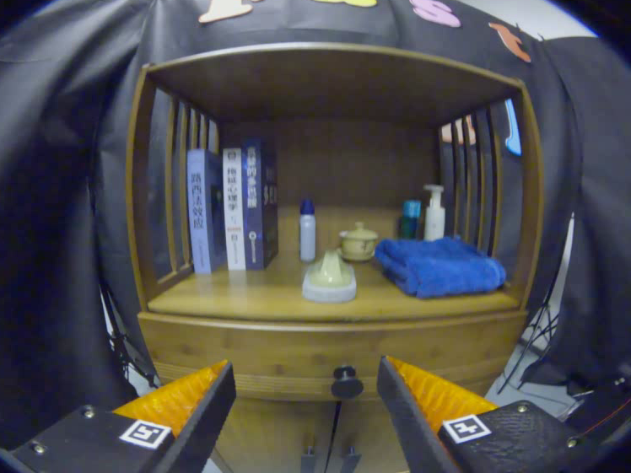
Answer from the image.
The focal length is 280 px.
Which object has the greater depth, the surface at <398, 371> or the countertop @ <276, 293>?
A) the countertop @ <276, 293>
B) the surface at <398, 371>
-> A
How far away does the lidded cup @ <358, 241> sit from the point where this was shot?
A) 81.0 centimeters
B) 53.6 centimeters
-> B
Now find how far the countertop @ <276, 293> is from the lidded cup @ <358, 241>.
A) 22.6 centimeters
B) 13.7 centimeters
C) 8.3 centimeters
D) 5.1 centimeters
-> A
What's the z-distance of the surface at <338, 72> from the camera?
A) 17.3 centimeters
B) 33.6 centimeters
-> B
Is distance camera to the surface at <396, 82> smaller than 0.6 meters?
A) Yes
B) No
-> A
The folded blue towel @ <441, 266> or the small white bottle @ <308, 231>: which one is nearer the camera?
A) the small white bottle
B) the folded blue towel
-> B
